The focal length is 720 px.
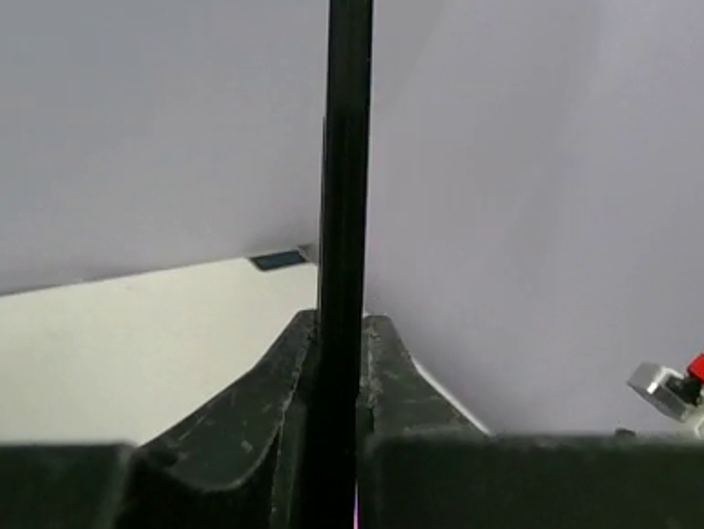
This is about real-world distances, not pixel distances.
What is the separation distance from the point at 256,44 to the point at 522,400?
590 mm

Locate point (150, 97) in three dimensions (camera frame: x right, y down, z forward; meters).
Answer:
(-0.204, -0.169, 0.727)

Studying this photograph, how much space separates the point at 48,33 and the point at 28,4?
0.109 feet

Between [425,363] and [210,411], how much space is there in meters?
1.008

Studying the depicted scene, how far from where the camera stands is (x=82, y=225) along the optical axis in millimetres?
781

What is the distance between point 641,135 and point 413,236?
0.357 meters

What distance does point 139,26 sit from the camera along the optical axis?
661 millimetres

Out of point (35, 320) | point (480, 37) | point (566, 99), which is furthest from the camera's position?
point (480, 37)

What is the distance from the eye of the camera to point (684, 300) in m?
0.850

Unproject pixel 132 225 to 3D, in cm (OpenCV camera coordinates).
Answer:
(-25.3, -4.5, 83.4)

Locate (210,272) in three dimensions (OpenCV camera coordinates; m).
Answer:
(-0.190, 0.011, 0.975)

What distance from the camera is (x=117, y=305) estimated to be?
84.3 cm

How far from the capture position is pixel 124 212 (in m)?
0.810

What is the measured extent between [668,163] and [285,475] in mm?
869

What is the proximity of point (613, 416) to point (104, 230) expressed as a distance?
0.668 meters

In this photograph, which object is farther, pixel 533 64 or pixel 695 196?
pixel 533 64

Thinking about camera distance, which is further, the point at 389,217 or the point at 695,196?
the point at 389,217

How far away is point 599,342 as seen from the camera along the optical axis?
92.0 centimetres

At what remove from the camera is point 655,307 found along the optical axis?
872 mm

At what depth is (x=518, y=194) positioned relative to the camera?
963 millimetres

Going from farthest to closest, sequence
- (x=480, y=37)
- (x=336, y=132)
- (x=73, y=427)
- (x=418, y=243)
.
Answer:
(x=418, y=243)
(x=480, y=37)
(x=73, y=427)
(x=336, y=132)

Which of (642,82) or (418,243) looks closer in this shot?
(642,82)

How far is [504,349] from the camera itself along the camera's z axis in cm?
100.4
